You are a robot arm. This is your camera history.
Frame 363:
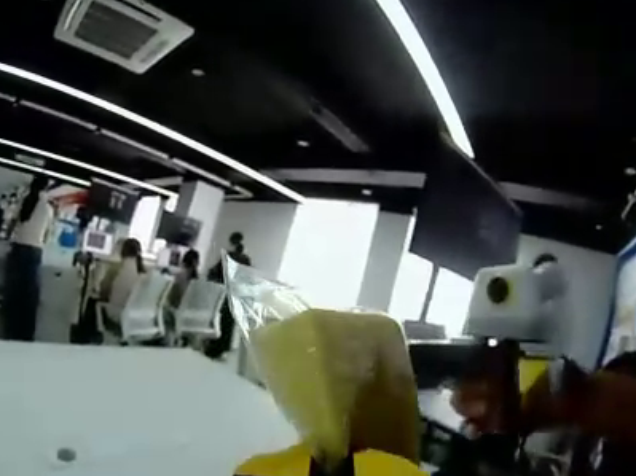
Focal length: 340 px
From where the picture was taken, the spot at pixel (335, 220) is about fifteen feet away.
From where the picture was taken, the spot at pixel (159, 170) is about eighteen feet away.
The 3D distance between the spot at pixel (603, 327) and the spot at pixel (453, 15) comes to ten feet.
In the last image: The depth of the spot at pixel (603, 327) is seven feet.
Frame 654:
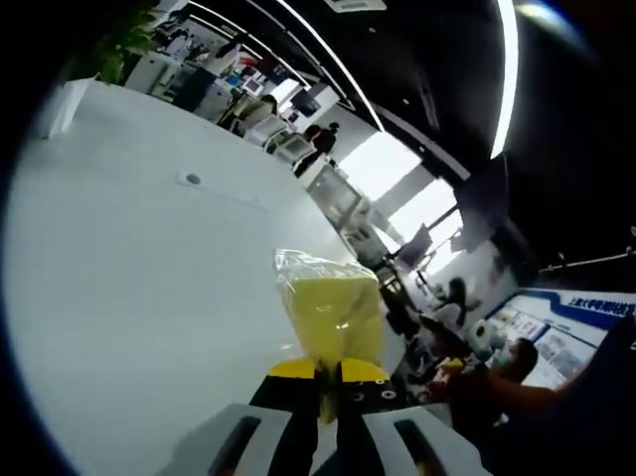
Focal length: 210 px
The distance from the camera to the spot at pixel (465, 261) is nine feet.
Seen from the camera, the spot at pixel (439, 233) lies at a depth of ten feet.
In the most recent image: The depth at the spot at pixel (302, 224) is two feet.
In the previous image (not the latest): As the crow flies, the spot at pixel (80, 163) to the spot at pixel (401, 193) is seventeen feet.
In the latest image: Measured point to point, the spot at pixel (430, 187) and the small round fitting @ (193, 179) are thirteen feet apart.
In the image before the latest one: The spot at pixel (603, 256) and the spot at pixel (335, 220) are eleven feet apart.
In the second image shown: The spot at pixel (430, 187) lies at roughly twelve feet from the camera.
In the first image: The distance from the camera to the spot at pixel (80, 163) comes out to sixteen feet.
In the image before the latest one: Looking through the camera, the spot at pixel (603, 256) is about eight feet away.
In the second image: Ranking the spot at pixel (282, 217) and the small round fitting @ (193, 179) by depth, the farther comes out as the spot at pixel (282, 217).
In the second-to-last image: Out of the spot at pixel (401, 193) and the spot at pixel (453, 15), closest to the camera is the spot at pixel (453, 15).
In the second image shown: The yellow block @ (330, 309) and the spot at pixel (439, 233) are eleven feet apart.
